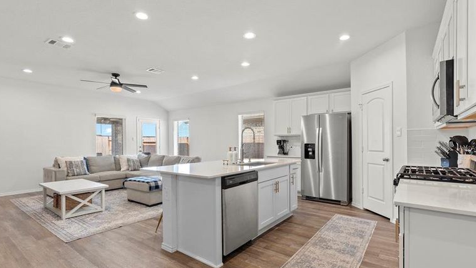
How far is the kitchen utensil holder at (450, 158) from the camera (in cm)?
251.8
